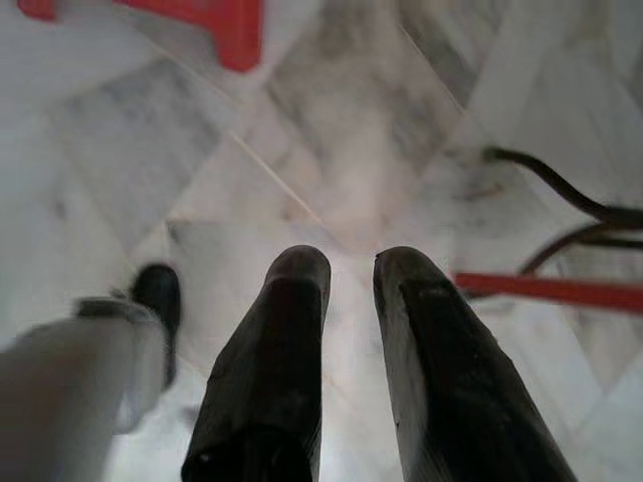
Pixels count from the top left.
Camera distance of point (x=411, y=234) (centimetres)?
71.8 cm.

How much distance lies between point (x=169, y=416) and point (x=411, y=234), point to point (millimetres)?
491 mm.

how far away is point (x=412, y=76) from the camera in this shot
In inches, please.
27.1 in.

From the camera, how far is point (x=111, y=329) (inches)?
10.9 in.

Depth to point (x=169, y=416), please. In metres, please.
0.617 m.

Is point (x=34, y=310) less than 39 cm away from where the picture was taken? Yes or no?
No.

